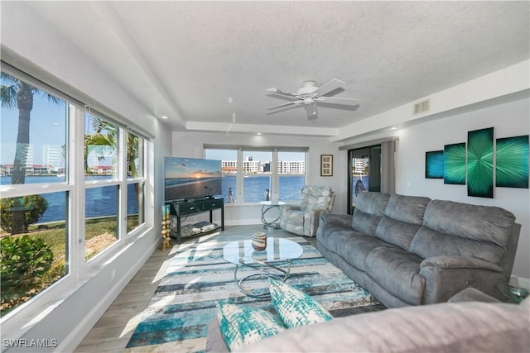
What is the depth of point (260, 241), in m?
2.71
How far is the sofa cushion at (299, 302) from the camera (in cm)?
83.8
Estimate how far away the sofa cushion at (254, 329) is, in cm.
76.4
